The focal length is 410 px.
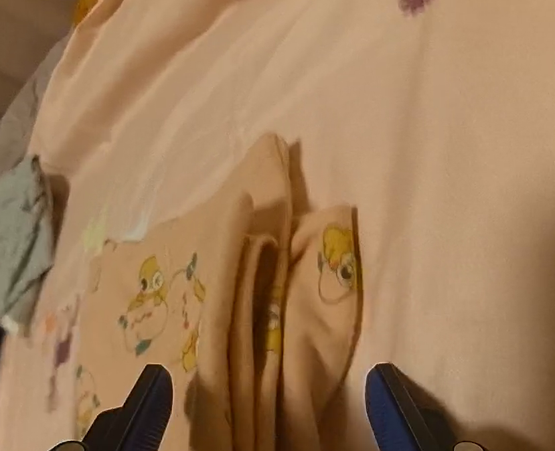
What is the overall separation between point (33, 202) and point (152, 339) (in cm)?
46.9

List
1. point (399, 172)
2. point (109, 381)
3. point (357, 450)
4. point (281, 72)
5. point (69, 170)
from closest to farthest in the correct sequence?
point (357, 450), point (399, 172), point (109, 381), point (281, 72), point (69, 170)

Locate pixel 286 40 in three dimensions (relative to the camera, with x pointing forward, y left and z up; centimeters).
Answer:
(22.3, -0.6, 10.8)

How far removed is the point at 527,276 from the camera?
0.282 ft

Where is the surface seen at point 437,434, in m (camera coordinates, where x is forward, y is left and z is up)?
(0.078, -0.036, -0.046)

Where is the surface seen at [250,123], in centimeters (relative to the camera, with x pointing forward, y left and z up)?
(22.0, 1.4, 5.6)

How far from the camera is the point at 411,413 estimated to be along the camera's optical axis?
84mm

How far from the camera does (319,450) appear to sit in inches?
4.39

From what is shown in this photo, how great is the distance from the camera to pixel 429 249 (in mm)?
110

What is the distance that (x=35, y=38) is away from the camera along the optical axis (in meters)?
1.11

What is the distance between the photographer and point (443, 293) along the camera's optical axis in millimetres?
101

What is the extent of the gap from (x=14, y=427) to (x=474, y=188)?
24.74 inches

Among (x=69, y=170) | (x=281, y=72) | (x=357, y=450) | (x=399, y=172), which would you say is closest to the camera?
(x=357, y=450)

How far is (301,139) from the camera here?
0.18 metres

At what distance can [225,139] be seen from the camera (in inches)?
9.28

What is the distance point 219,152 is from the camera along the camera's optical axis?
0.23 meters

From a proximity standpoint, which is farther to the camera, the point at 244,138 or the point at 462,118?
the point at 244,138

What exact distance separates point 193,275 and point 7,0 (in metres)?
1.38

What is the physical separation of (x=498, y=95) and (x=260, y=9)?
0.709 ft

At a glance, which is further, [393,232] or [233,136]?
[233,136]

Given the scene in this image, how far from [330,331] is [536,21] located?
12.6cm

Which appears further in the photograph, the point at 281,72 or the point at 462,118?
the point at 281,72

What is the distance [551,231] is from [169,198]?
9.03 inches
